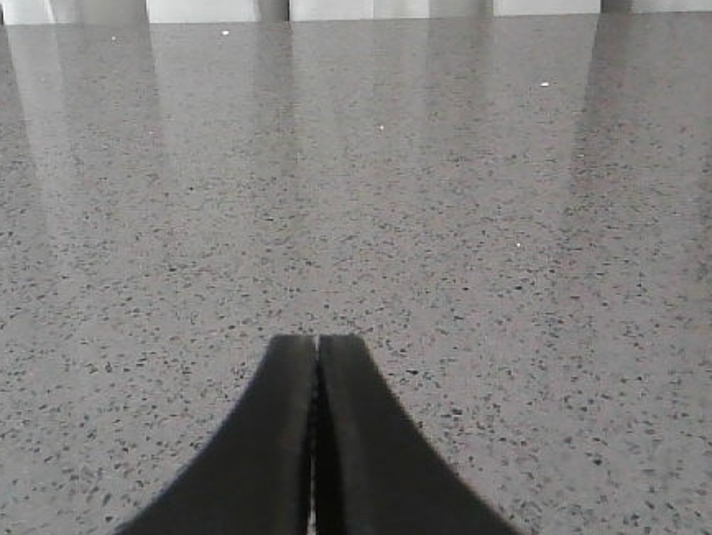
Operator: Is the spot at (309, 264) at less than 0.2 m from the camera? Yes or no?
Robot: No
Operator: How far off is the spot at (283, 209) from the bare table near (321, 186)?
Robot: 0.032 m
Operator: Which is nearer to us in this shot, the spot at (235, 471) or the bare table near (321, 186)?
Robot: The spot at (235, 471)
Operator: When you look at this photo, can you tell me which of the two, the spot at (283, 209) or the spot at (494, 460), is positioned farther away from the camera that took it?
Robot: The spot at (283, 209)
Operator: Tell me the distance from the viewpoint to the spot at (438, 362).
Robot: 0.290 m
